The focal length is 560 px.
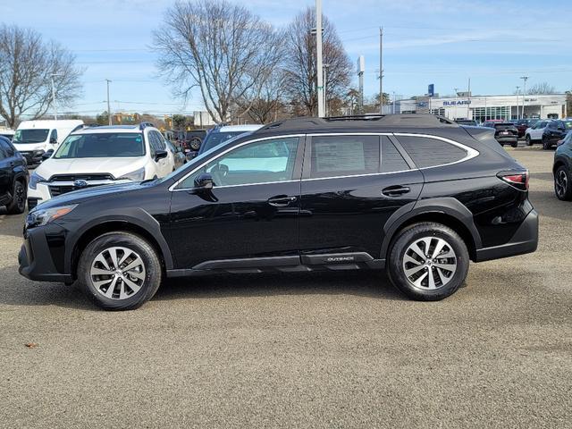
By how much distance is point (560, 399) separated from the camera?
11.4 feet

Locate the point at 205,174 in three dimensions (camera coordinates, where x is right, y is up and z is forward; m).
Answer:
(-0.79, 0.39, 5.43)

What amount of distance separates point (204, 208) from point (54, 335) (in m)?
1.73

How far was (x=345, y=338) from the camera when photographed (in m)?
4.56

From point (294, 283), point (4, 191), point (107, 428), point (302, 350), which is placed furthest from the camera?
point (4, 191)

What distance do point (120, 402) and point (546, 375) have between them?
9.37 ft

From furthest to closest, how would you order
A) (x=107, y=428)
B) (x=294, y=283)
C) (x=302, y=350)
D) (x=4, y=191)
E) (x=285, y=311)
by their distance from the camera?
(x=4, y=191) > (x=294, y=283) > (x=285, y=311) > (x=302, y=350) > (x=107, y=428)

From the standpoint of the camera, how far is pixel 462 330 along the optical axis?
4.69m

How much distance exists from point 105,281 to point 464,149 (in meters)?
3.78

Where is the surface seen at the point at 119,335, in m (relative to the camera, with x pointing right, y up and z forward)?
(-1.43, -1.04, 4.79)

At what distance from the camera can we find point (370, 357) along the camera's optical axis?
4184 mm

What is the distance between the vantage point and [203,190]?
5.40 m

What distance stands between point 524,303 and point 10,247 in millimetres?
7401

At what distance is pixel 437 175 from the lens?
5488 mm

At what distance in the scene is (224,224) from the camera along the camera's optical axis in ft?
17.6

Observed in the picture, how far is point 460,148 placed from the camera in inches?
222

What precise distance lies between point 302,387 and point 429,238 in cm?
229

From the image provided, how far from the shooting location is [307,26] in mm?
47219

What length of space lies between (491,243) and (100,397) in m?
3.83

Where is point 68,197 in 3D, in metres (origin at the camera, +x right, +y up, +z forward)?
(-2.21, 0.17, 5.69)

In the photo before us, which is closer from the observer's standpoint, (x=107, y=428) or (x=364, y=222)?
(x=107, y=428)

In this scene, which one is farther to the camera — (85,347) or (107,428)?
(85,347)
